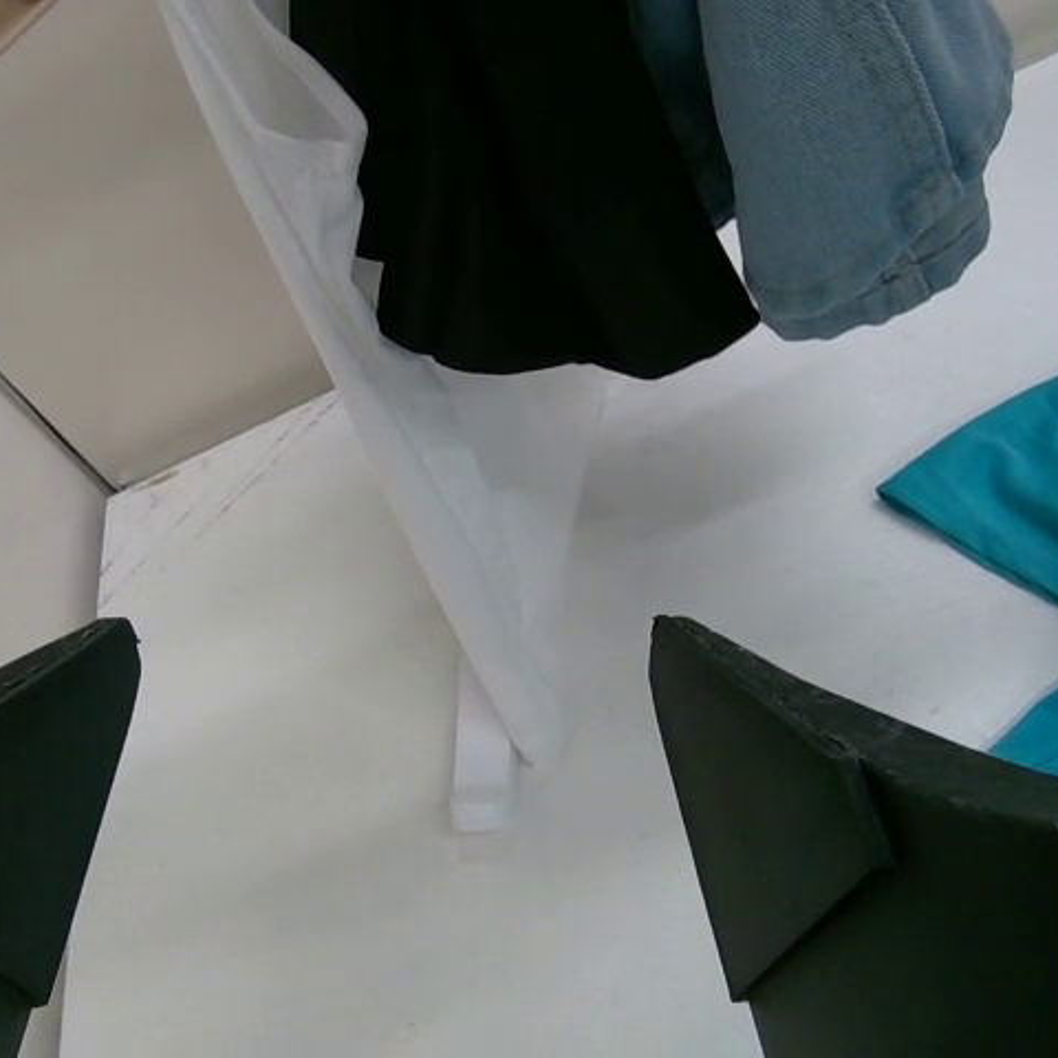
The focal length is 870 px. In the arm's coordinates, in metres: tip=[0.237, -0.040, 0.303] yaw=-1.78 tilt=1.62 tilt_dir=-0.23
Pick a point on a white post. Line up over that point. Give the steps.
White post: at (468, 576)
Going straight down, the gripper lands at: (674, 1025)
Gap right in the picture: about -0.036 m
Gap up in the picture: about 0.150 m
Picture right, in the arm's axes = (cos(yaw), sin(yaw)) = (cos(-1.78), sin(-1.78)) = (-0.208, -0.978)
Picture up, in the arm's axes = (-sin(yaw), cos(yaw)) = (0.978, -0.208)
Move = gap right * picture right + gap up * picture up = -0.036 * (-0.208, -0.978) + 0.150 * (0.978, -0.208) = (0.154, 0.004) m
Target = tip + move = (0.237, -0.040) + (0.154, 0.004) = (0.391, -0.036) m
Length of the move = sqrt(0.154^2 + 0.004^2) = 0.154 m
Lined up already (within 0.02 m)? 0.154 >= 0.02, so no
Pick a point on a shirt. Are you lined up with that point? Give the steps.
Shirt: at (538, 243)
Going straight down, the gripper lands at: (674, 1025)
Gap right in the picture: about 0.034 m (as if seen from straight overhead; perspective puts the point's pixel left of the landing spot)
Gap up in the picture: about 0.175 m
Picture right, in the arm's axes = (cos(yaw), sin(yaw)) = (cos(-1.78), sin(-1.78)) = (-0.208, -0.978)
Picture up, in the arm's axes = (-sin(yaw), cos(yaw)) = (0.978, -0.208)
Move = gap right * picture right + gap up * picture up = 0.034 * (-0.208, -0.978) + 0.175 * (0.978, -0.208) = (0.164, -0.070) m
Target = tip + move = (0.237, -0.040) + (0.164, -0.070) = (0.401, -0.110) m
Length of the move = sqrt(0.164^2 + (-0.070)^2) = 0.178 m
Lined up (within 0.02 m)? 0.178 >= 0.02, so no
